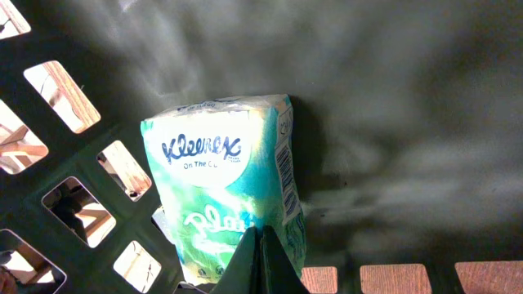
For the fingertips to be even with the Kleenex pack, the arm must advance 0.007 m.
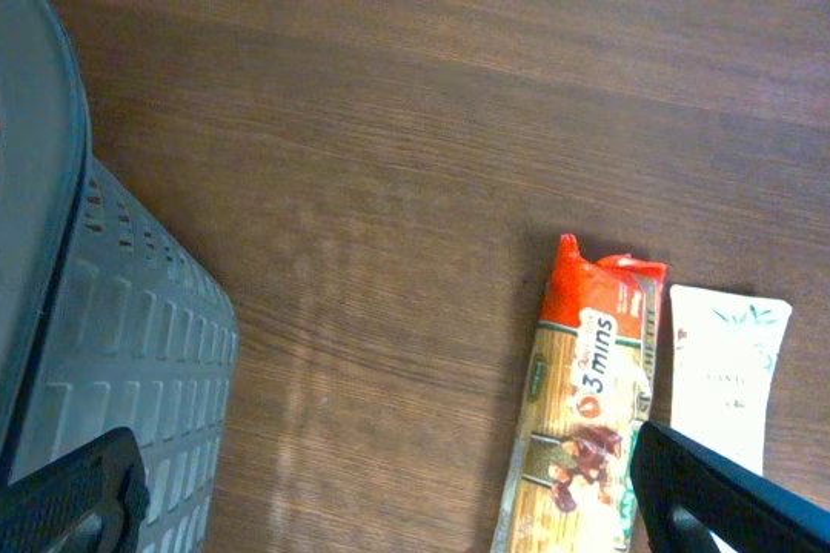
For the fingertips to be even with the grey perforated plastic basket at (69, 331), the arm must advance 0.056 m.
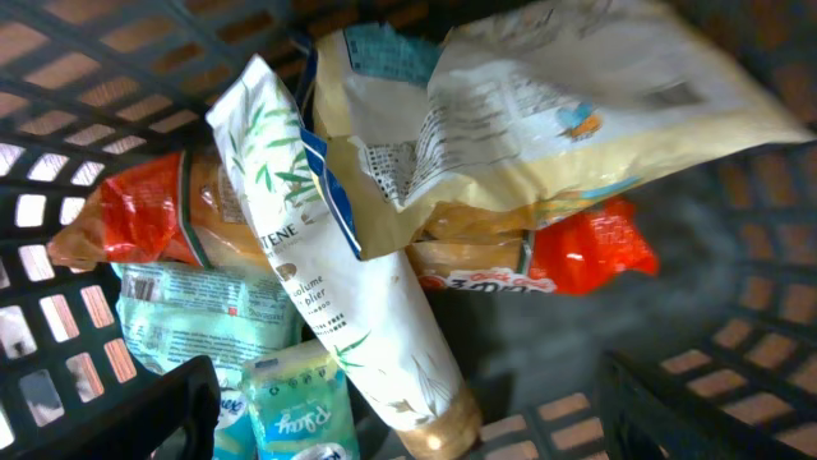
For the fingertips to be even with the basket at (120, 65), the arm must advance 0.120 m.
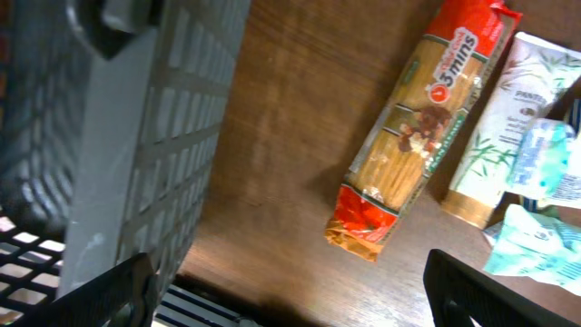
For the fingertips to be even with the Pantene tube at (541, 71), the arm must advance 0.245 m.
